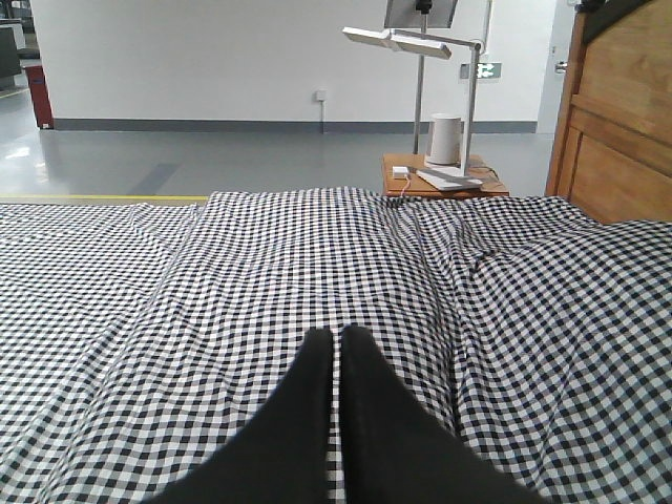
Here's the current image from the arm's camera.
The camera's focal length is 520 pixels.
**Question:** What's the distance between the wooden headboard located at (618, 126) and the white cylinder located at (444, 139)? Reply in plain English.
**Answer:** Approximately 0.771 m.

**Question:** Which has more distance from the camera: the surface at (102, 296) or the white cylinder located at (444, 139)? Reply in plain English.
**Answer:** I'd go with the white cylinder located at (444, 139).

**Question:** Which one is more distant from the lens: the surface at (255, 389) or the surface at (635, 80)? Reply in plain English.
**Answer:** The surface at (635, 80), it's more distant.

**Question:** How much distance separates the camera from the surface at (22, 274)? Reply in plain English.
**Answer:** 1.153 m, roughly.

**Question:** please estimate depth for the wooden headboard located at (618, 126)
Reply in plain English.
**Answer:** Around 1.177 m.

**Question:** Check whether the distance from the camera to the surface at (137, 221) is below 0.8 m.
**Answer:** no

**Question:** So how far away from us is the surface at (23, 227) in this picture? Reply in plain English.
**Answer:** I'd say 1.406 m.

